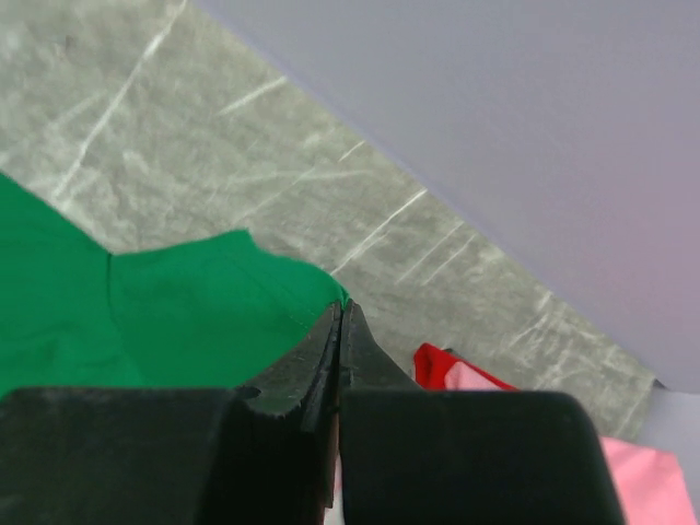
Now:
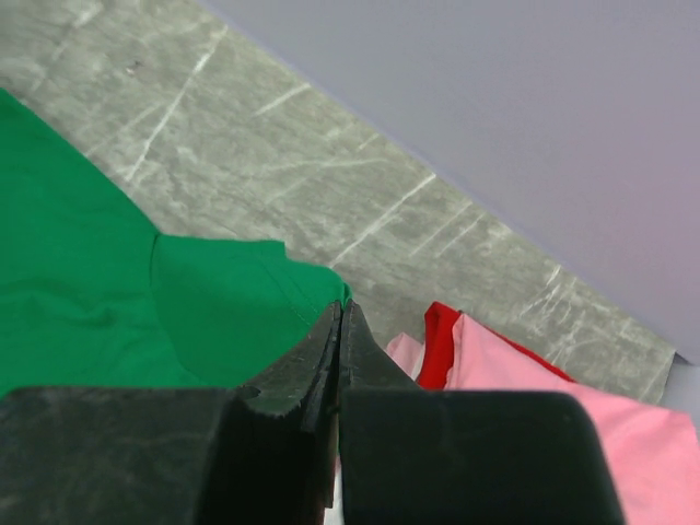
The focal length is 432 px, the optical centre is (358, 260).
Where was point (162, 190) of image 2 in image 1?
[103, 206]
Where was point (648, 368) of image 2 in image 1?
[629, 396]
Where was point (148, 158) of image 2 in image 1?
[84, 164]
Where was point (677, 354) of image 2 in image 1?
[657, 381]
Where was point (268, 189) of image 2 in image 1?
[235, 206]
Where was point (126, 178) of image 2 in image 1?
[55, 191]
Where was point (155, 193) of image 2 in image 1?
[95, 209]
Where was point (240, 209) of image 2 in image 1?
[201, 230]
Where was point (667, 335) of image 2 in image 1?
[648, 361]
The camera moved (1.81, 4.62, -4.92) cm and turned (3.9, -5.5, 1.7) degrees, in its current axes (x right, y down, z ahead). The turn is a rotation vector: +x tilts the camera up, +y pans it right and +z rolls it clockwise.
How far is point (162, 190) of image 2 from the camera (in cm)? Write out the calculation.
In image 1: (103, 206)
Lens distortion: small
Without the rotation = (103, 206) rotated by (-3.9, 5.5, -1.7) degrees = (156, 244)
Parallax in y = 244 - 190 = 54 px
Pixels from centre = 244 - 260 = -16 px
Depth = (focal length × move down - pixels from centre × move ahead) / parallax = (432 × 4.62 - (-16) × (-4.92)) / 54 = (1995.84 - 78.72) / 54 = 1917.12 / 54 = 35.5 cm
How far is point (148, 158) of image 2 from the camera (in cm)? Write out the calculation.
In image 1: (84, 164)
Lens distortion: small
Without the rotation = (84, 164) rotated by (-3.9, 5.5, -1.7) degrees = (140, 206)
Parallax in y = 206 - 158 = 48 px
Pixels from centre = 206 - 260 = -54 px
Depth = (focal length × move down - pixels from centre × move ahead) / parallax = (432 × 4.62 - (-54) × (-4.92)) / 48 = (1995.84 - 265.68) / 48 = 1730.16 / 48 = 36.0 cm
